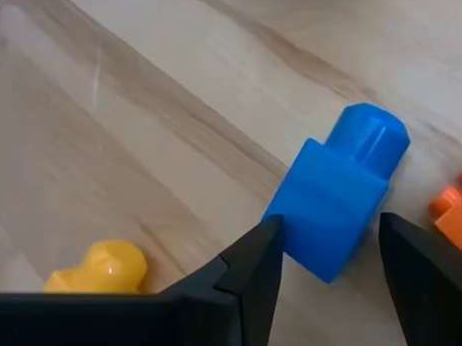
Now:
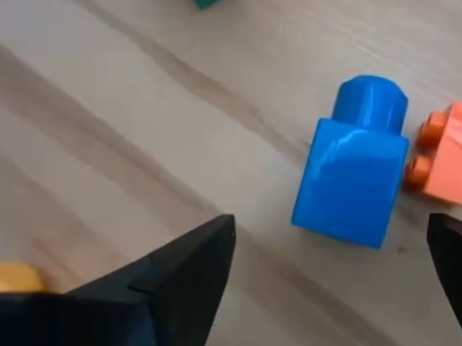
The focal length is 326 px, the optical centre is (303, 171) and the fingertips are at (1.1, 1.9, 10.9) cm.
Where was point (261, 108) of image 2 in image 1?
[372, 86]
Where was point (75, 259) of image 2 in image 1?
[178, 244]
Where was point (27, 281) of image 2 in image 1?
[135, 260]
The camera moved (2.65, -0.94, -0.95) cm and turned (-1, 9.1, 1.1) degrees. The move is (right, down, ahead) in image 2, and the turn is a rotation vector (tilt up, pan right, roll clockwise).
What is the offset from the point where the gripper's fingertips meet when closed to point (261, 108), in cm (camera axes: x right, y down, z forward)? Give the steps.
Match in image 1: (372, 86)
Lens distortion: small
With the camera's turn undone = (372, 86) rotated by (1, -9.1, -1.1) degrees = (318, 81)
Parallax in x = 318 - 261 = 57 px
Pixels from centre = 318 - 303 = 15 px
Depth = (focal length * move right - pixels from centre * move ahead) / parallax = (326 * 2.65 - 15 * (-0.95)) / 57 = (863.9 - (-14.25)) / 57 = 878.15 / 57 = 15.4 cm
Right of the camera = (x - centre x) * depth / focal length = (261 - 303) * 15.4 / 326 = -2.0 cm
Down from the camera = (y - centre y) * depth / focal length = (108 - 171) * 15.4 / 326 = -3.0 cm
From the fingertips = (right, down, depth) - fingertips = (-2.0, -3.0, 15.4) - (1.1, 1.9, 10.9) = (-3.1, -4.9, 4.5) cm
Would closing now pinch that exact spot? no
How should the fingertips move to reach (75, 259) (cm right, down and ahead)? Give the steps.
Match in image 1: (178, 244)
Lens distortion: small
With the camera's turn undone = (178, 244) rotated by (1, -9.1, -1.1) degrees = (116, 247)
Parallax in x = 116 - 75 = 41 px
Pixels from centre = 116 - 303 = -187 px
Depth = (focal length * move right - pixels from centre * move ahead) / parallax = (326 * 2.65 - (-187) * (-0.95)) / 41 = (863.9 - 177.65) / 41 = 686.25 / 41 = 16.7 cm
Right of the camera = (x - centre x) * depth / focal length = (75 - 303) * 16.7 / 326 = -11.7 cm
Down from the camera = (y - centre y) * depth / focal length = (259 - 171) * 16.7 / 326 = 4.5 cm
From the fingertips = (right, down, depth) - fingertips = (-11.7, 4.5, 16.7) - (1.1, 1.9, 10.9) = (-12.8, 2.6, 5.8) cm
Would closing now pinch that exact spot? no
